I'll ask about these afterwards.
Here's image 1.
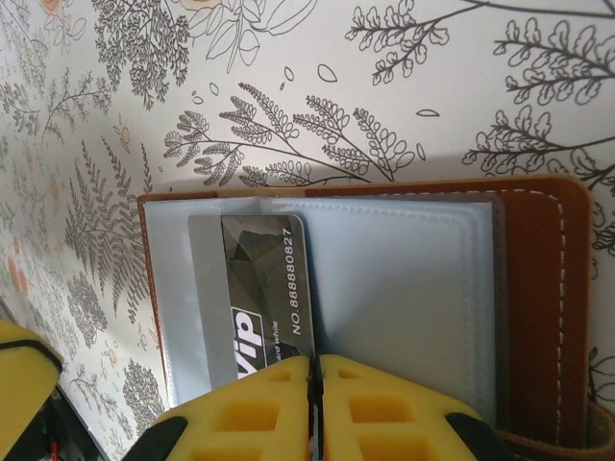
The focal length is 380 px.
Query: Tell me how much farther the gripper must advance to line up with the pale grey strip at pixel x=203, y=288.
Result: about 1.4 inches
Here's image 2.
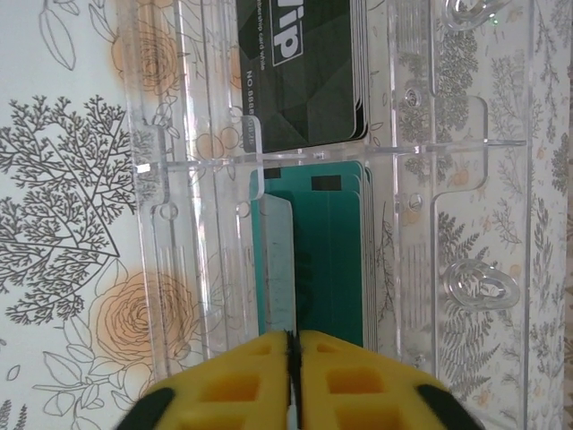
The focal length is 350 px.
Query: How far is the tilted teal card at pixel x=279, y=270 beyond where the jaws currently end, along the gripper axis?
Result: about 0.8 inches
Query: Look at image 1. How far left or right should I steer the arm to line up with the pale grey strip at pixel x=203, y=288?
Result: left by 1.4 inches
